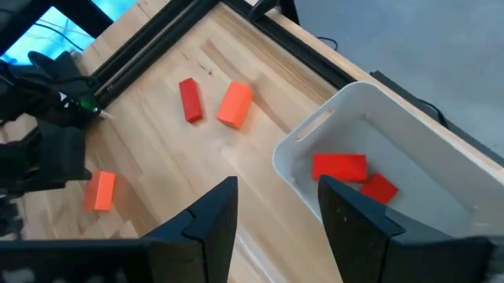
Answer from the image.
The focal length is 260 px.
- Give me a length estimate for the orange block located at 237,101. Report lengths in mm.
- It comes to about 66 millimetres.
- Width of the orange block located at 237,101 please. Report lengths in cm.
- Looks like 4.0 centimetres.
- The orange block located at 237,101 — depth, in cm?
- It's about 37.3 centimetres away.
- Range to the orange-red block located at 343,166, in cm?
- Approximately 29.6 centimetres.
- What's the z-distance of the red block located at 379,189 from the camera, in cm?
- It's roughly 29.1 centimetres from the lens.
